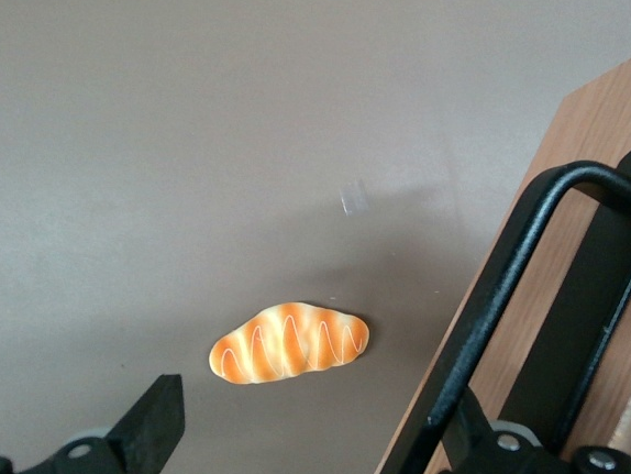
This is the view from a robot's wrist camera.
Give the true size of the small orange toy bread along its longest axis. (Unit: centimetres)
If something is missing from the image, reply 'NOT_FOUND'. My estimate is 13.7 centimeters.
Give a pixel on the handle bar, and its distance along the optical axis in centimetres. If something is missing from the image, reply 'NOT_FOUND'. (x=510, y=283), 12.0 centimeters
